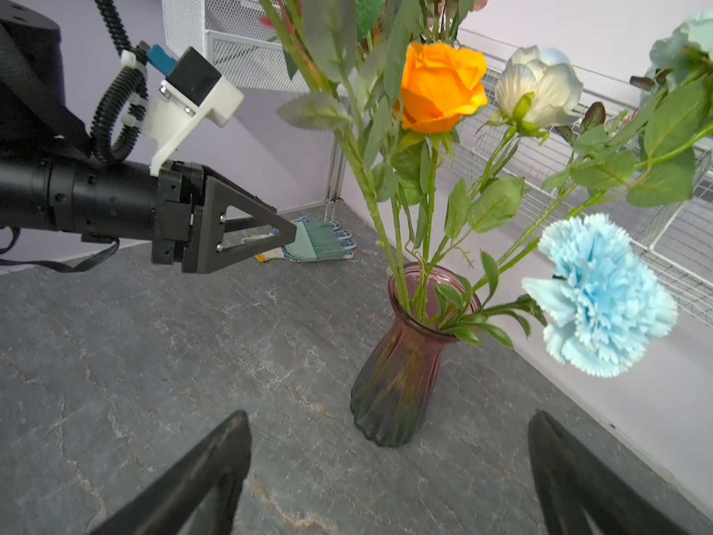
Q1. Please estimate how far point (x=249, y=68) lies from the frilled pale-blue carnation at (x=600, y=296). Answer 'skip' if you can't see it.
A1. About 0.513 m.

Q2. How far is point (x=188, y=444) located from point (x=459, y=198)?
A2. I get 0.392 m.

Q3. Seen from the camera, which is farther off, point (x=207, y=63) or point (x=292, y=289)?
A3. Point (x=292, y=289) is deeper.

